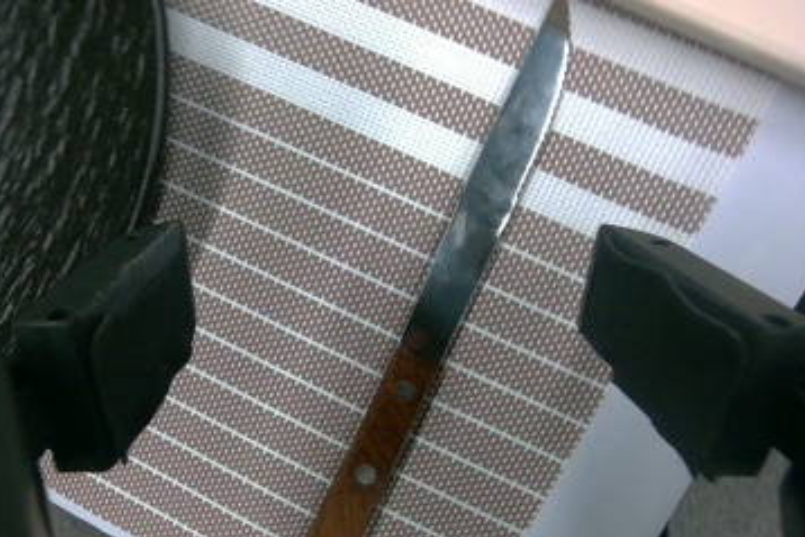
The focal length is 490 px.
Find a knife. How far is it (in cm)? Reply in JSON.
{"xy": [462, 259], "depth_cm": 13.9}
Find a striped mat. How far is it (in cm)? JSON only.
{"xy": [327, 203], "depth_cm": 14.6}
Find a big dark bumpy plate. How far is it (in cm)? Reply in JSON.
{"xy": [1, 158], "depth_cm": 14.6}
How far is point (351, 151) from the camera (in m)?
0.143
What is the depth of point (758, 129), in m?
0.128
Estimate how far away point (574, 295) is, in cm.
13.9
